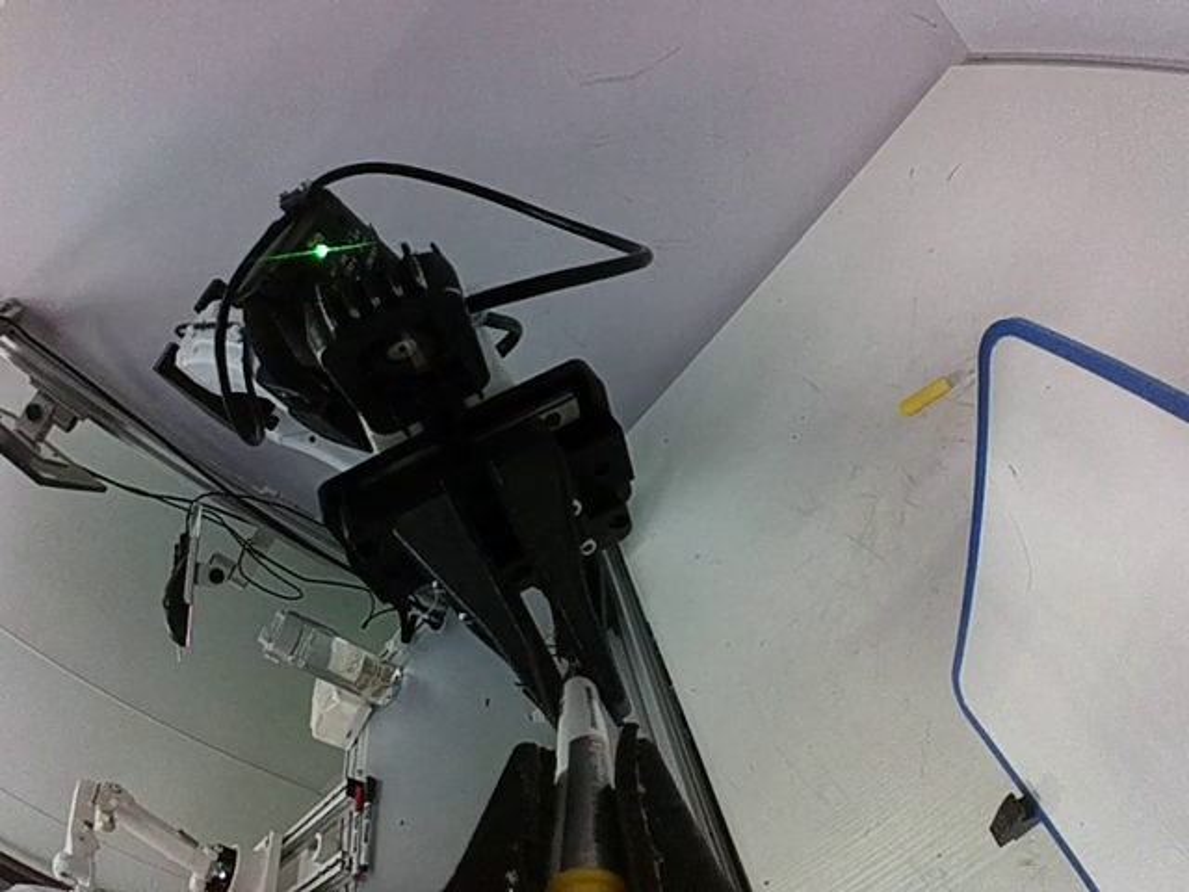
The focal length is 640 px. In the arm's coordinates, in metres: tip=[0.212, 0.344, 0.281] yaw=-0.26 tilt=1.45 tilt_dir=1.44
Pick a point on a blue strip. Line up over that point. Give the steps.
Blue strip: pixel (1108, 372)
Going straight down, the gripper lands at: (595, 767)
Gap right in the picture ≈ 0.123 m
Gap up in the picture ≈ 0.078 m
Picture right, in the arm's axes = (cos(yaw), sin(yaw)) = (cos(-0.26), sin(-0.26)) = (0.966, -0.257)
Picture up, in the arm's axes = (-sin(yaw), cos(yaw)) = (0.257, 0.966)
Move = gap right × picture right + gap up × picture up = 0.123 × (0.966, -0.257) + 0.078 × (0.257, 0.966) = (0.139, 0.044) m
New position = tip + move = (0.212, 0.344) + (0.139, 0.044) = (0.351, 0.388) m
Length of the move = √(0.139² + 0.044²) = 0.146 m
Already lined up (within 0.02 m)? 0.146 ≥ 0.02, so no
